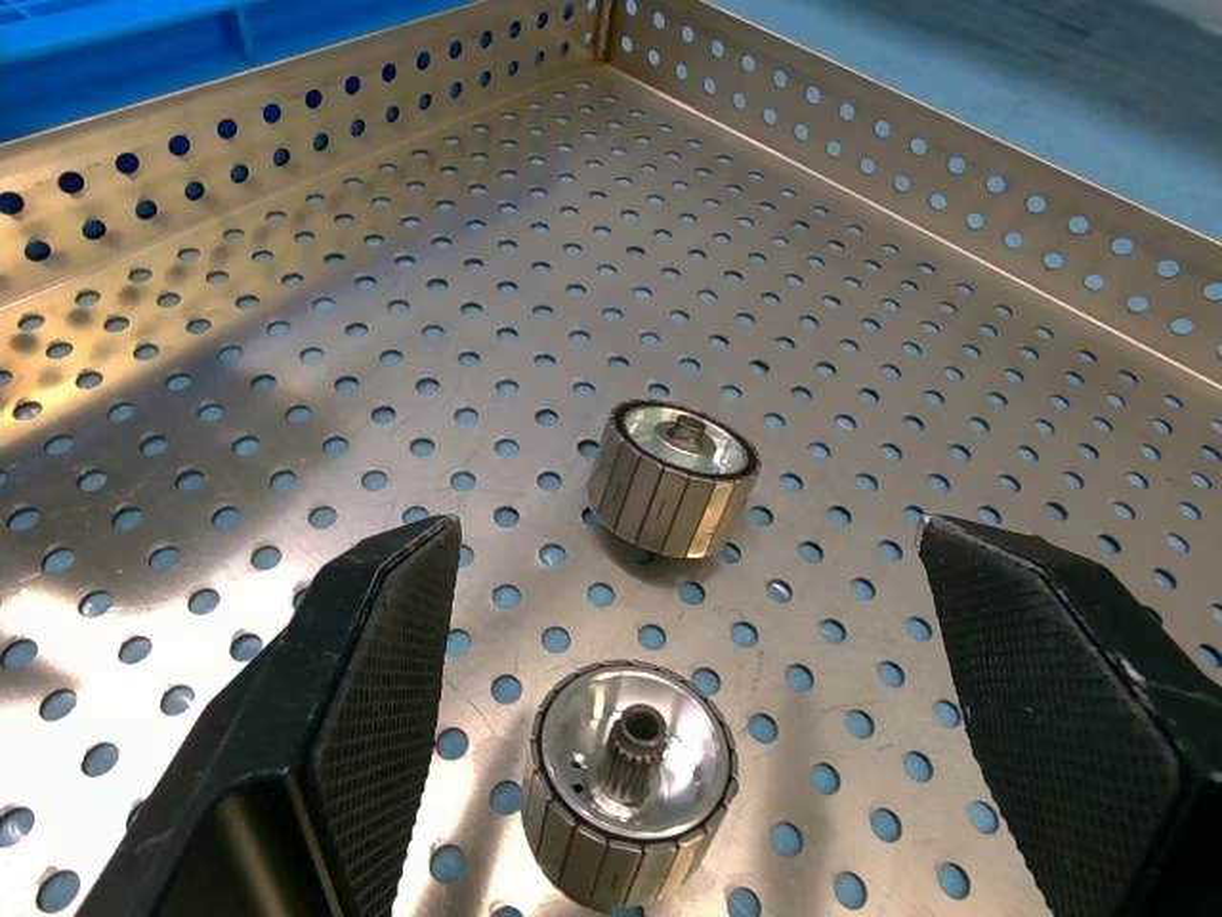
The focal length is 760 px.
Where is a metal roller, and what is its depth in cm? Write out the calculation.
Location: (673, 478)
Endpoints: (597, 456), (744, 505)
Span in the image = √((744 − 597)² + (505 − 456)²) = 155 px
Real span ≈ 3.5 cm
Depth = focal length × real span / span in the image = 760 × 3.5 / 155 = 17.2 cm
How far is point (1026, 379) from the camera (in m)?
0.24
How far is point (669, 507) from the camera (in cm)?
16.6
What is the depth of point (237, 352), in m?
0.21
